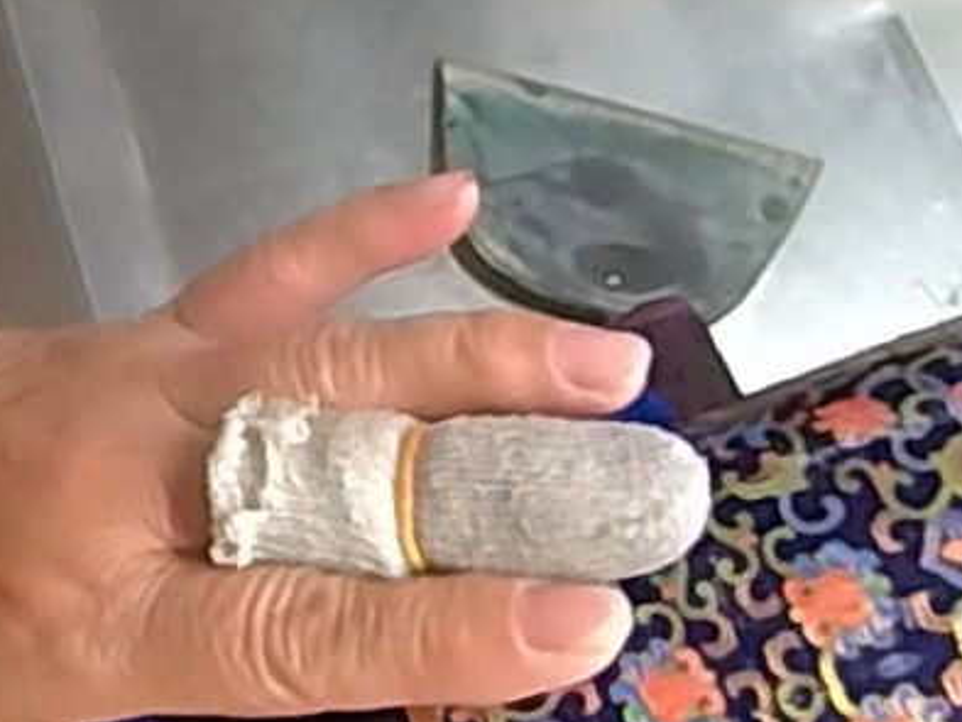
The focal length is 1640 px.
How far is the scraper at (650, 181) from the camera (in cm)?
38.2
